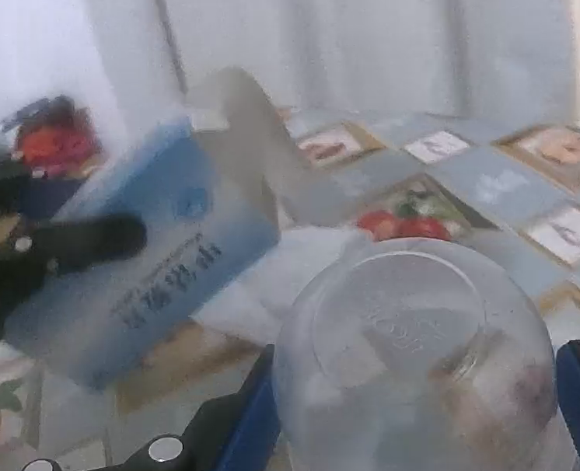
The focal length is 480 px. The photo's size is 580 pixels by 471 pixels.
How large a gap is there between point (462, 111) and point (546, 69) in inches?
10.42

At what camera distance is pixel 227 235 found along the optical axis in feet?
0.67

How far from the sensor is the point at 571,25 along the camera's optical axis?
2.795 ft

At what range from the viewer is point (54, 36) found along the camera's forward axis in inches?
49.08

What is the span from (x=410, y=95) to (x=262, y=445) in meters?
1.22

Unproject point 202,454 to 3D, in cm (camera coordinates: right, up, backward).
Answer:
(-1.9, -4.0, -8.4)

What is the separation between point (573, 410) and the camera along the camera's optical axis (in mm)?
90

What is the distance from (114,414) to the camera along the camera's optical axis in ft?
1.06

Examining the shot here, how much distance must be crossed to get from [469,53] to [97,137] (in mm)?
1107

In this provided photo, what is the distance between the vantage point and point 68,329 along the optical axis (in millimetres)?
200

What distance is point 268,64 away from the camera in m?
1.33

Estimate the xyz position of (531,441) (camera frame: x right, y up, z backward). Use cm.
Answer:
(5.4, -5.0, -9.6)

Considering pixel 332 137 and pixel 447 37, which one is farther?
pixel 447 37

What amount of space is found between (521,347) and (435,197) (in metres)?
0.34

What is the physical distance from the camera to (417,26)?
1.09 meters

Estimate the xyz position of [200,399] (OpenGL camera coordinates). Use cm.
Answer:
(-6.5, -10.9, -31.2)

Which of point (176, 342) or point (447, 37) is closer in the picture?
point (176, 342)

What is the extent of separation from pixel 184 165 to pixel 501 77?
3.463ft

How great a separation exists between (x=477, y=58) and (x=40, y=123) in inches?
49.35

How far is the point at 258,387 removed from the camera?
4.20 inches

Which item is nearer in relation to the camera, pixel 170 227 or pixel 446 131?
pixel 170 227

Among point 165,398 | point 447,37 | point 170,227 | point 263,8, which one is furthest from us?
point 263,8

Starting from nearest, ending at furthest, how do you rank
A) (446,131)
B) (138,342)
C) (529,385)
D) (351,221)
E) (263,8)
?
(529,385)
(138,342)
(351,221)
(446,131)
(263,8)
